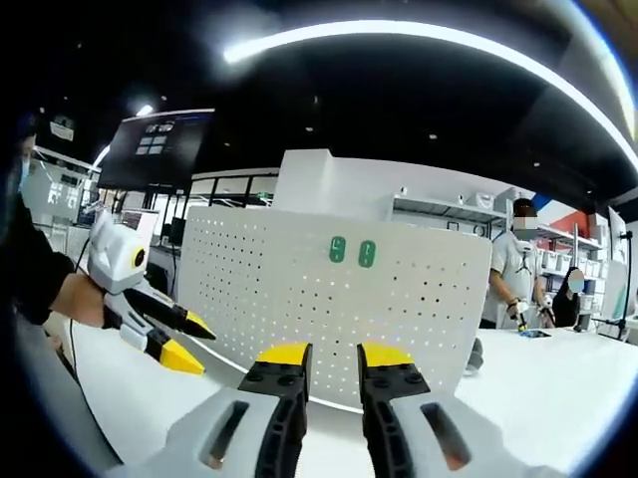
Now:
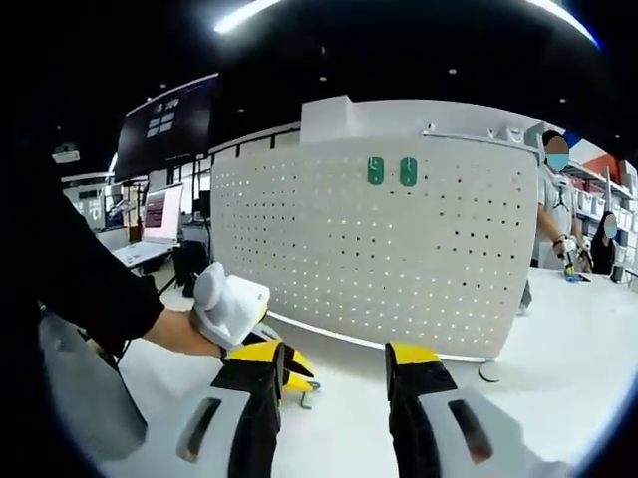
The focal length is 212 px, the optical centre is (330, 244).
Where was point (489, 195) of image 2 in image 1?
[440, 279]
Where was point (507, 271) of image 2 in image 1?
[452, 343]
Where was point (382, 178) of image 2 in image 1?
[342, 257]
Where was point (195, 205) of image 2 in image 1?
[165, 229]
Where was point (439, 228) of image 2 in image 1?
[390, 305]
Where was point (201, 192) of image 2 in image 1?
[174, 219]
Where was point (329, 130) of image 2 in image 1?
[305, 182]
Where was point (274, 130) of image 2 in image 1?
[254, 171]
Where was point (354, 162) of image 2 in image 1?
[319, 238]
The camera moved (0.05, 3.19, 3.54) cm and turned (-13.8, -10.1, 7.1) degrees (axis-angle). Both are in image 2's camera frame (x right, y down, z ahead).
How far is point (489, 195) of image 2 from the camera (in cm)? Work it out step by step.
In image 1: (440, 279)
Lens distortion: too large to triangulate
Depth by eye ≈ 23.9 cm
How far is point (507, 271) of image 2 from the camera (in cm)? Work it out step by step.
In image 1: (452, 343)
Lens distortion: too large to triangulate
Depth by eye ≈ 24.1 cm
